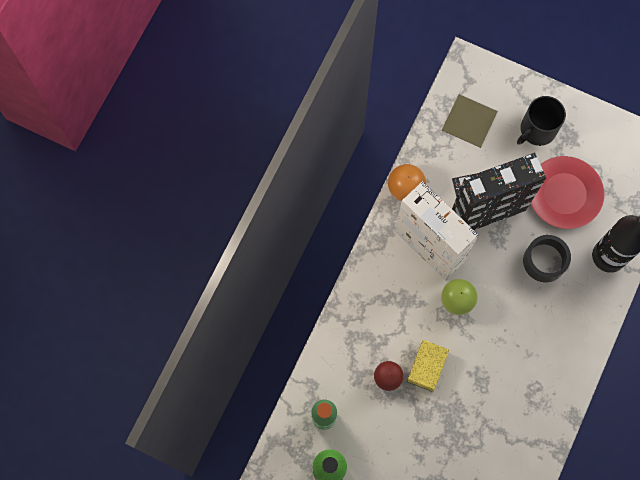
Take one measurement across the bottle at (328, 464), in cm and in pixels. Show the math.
Physical span ≈ 6.4 cm
Opposite edges: (313, 464), (346, 464)
Span in pixels = 346 - 313 = 33 px
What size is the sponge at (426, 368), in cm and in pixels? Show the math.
Physical span ≈ 9.3 cm
Opposite edges: (420, 386), (435, 345)
Span in pixels = √((435 - 420)² + (386 - 345)²) = 44 px
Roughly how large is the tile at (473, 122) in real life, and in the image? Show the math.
Physical span ≈ 9.2 cm
Opposite edges: (450, 112), (488, 129)
Span in pixels = √((488 - 450)² + (129 - 112)²) = 42 px
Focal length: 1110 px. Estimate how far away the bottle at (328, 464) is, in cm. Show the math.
Depth = focal length · physical span / span in pixels = 1110 · 6.4 / 33 = 215.3 cm
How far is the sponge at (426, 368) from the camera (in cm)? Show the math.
Depth = focal length · physical span / span in pixels = 1110 · 9.3 / 44 = 234.6 cm
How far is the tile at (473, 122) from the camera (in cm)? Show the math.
Depth = focal length · physical span / span in pixels = 1110 · 9.2 / 42 = 243.1 cm
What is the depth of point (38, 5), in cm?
273.4
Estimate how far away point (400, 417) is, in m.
2.342
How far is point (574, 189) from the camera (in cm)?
246.9
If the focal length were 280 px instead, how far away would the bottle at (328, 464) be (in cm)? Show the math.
Depth = focal length · physical span / span in pixels = 280 · 6.4 / 33 = 54.3 cm
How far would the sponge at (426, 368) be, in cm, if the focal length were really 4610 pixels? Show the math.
Depth = focal length · physical span / span in pixels = 4610 · 9.3 / 44 = 974.4 cm
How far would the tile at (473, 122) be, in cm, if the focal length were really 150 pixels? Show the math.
Depth = focal length · physical span / span in pixels = 150 · 9.2 / 42 = 32.9 cm
